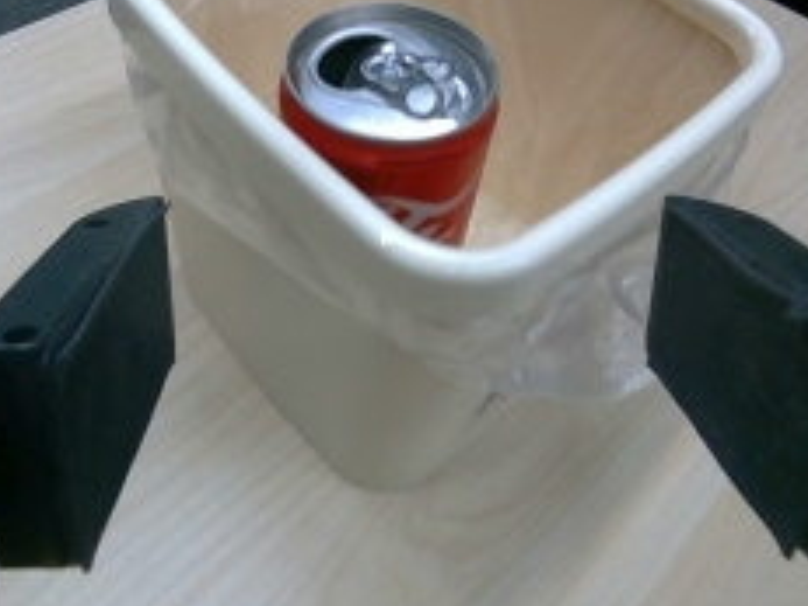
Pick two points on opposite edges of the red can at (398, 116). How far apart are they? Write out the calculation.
Actual size ≈ 5.2 cm
Edge pixels: (282, 86), (489, 140)
Apparent size = √((489 - 282)² + (140 - 86)²) = 214 px
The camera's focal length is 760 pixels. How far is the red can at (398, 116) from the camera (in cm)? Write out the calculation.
Distance = focal length · actual size / apparent size = 760 · 5.2 / 214 = 18.5 cm
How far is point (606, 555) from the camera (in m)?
0.266
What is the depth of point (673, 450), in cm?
29.5
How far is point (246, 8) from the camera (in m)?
0.269
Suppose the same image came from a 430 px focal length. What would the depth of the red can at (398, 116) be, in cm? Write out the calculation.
Distance = focal length · actual size / apparent size = 430 · 5.2 / 214 = 10.4 cm
